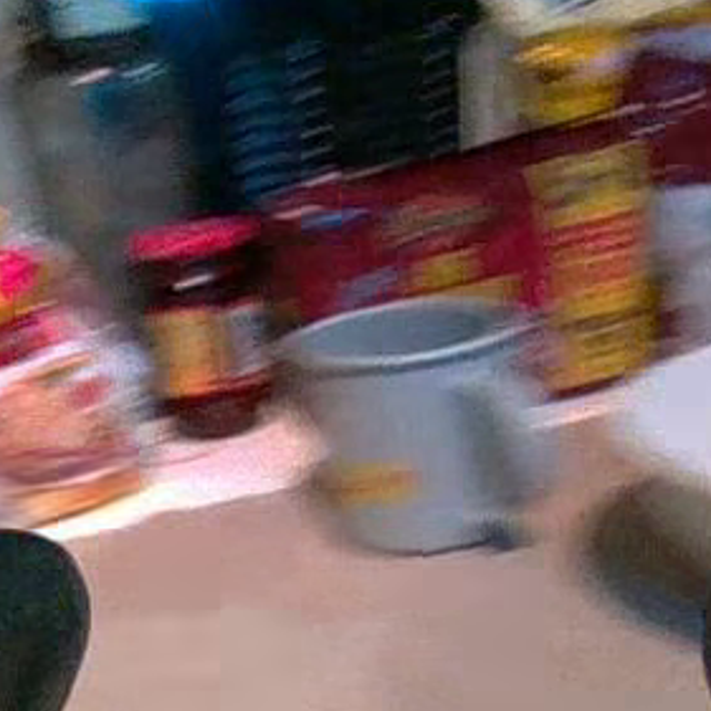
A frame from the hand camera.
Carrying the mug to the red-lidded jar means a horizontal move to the left in the frame.
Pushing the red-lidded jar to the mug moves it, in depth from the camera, closer
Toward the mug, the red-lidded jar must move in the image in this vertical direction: down.
